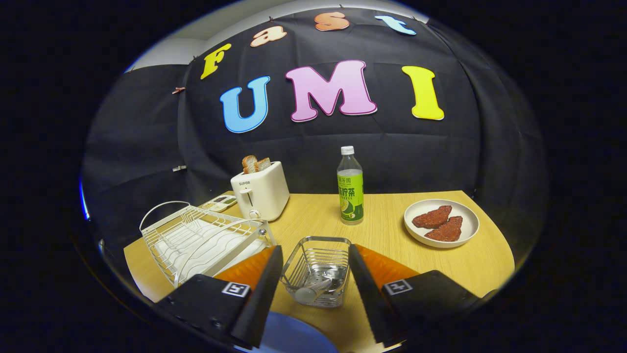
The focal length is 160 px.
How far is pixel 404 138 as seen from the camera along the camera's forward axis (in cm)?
54.4

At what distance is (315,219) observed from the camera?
452 mm

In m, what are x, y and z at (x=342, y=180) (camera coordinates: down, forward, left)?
(-0.007, 0.363, -0.056)

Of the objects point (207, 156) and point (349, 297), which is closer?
point (349, 297)

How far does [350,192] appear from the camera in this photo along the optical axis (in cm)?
36.3

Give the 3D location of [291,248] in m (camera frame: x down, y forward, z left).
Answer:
(0.172, 0.339, 0.061)

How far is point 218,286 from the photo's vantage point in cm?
5.8

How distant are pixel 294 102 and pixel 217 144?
20.49 inches

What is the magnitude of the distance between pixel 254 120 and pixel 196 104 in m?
0.590

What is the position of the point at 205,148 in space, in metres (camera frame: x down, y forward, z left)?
(-0.245, 0.796, 0.699)

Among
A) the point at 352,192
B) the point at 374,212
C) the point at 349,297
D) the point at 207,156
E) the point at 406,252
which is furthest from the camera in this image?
the point at 207,156

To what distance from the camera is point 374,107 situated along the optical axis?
1.735 feet

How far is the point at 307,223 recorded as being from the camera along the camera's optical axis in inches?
17.33

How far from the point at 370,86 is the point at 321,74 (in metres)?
0.209

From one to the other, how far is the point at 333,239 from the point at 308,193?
0.518 meters

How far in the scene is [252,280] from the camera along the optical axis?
80 millimetres

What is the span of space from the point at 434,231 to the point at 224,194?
937 millimetres

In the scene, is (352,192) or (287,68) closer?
(352,192)

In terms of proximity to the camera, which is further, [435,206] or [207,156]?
[207,156]

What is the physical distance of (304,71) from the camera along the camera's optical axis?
0.528m

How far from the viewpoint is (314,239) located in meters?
0.213

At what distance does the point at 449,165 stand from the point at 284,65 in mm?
915

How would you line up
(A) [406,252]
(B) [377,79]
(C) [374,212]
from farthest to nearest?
(B) [377,79] → (C) [374,212] → (A) [406,252]
